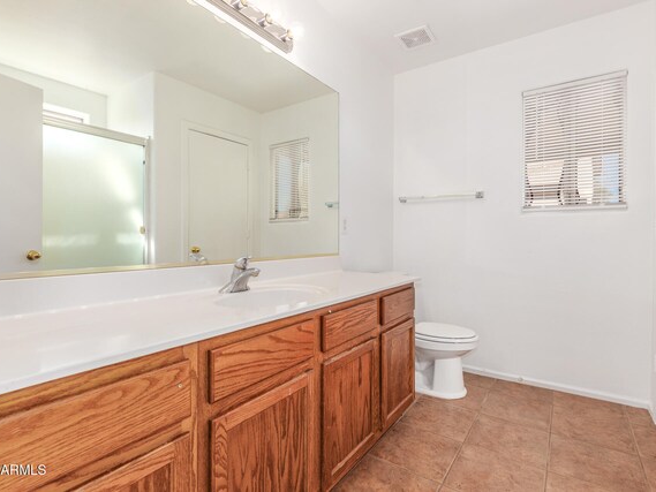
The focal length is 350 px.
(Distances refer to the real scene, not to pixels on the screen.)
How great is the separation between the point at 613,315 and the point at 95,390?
271 cm

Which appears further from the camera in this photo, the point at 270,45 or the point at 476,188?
the point at 476,188

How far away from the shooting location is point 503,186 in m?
2.50

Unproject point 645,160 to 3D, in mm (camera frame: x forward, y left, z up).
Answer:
(2040, -1903, 512)

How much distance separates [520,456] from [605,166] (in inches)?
71.3

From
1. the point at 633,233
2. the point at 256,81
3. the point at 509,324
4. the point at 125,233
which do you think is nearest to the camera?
the point at 125,233

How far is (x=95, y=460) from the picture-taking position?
66 centimetres

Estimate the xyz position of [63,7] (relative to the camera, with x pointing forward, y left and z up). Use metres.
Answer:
(1.09, 0.82, 0.74)

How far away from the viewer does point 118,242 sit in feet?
4.01

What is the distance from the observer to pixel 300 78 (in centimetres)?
200

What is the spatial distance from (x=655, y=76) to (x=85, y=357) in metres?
2.91

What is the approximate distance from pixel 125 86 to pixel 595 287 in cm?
277

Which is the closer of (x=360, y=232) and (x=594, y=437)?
(x=594, y=437)

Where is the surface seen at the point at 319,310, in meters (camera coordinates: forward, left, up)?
(1.27, 0.03, -0.24)

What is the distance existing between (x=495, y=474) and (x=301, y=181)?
175cm

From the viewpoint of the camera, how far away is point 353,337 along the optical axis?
1451 millimetres

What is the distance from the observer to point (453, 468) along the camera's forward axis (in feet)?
5.16

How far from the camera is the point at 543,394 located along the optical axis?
2.28 meters

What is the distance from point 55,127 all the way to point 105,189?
23cm

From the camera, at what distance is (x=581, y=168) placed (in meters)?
2.23

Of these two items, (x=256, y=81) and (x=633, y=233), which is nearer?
(x=256, y=81)

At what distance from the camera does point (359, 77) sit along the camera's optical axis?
254 centimetres

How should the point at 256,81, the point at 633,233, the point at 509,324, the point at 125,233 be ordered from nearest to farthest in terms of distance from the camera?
the point at 125,233 < the point at 256,81 < the point at 633,233 < the point at 509,324
